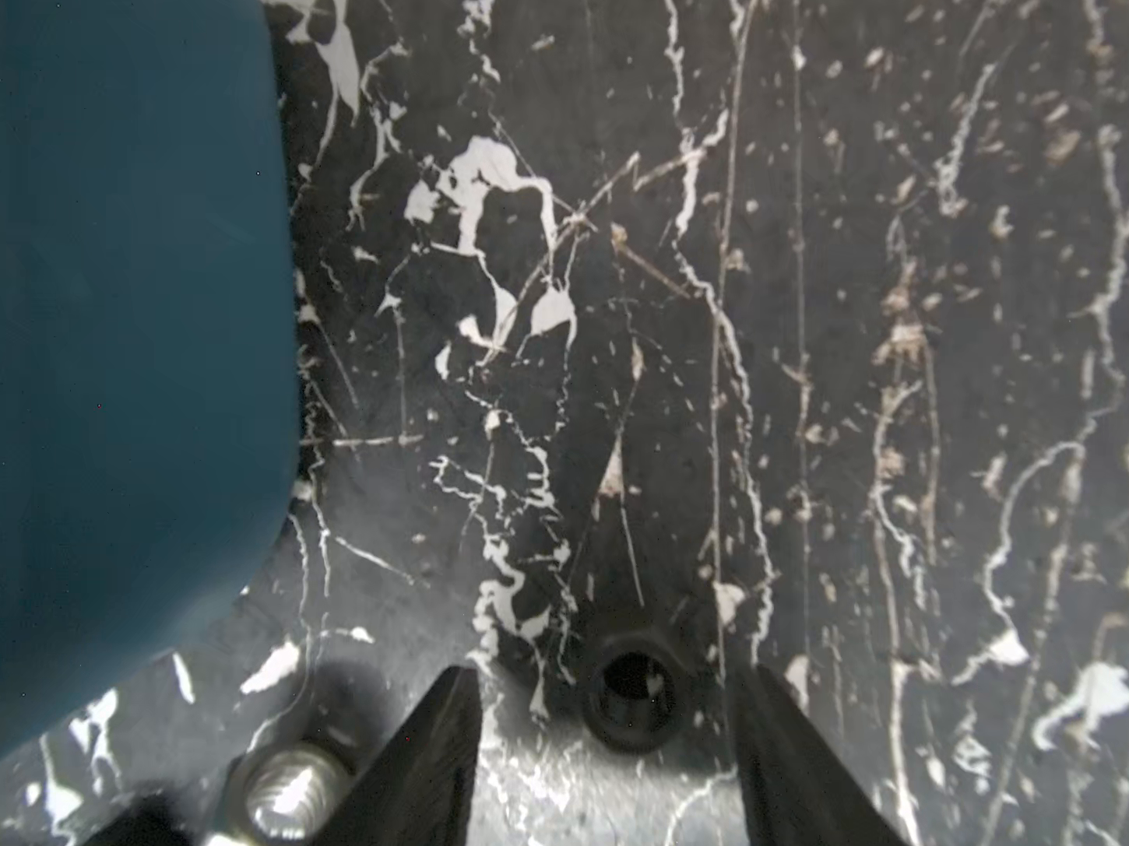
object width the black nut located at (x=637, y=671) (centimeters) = 2
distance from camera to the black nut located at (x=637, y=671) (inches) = 4
